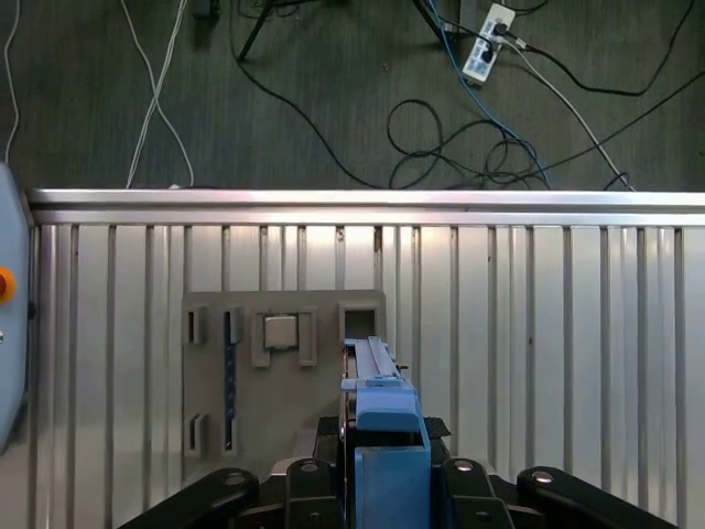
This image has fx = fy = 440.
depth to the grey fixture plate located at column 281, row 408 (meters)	0.444
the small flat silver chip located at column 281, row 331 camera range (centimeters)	43.9
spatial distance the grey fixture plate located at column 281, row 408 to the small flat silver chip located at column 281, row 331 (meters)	0.080
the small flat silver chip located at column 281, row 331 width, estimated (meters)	0.032
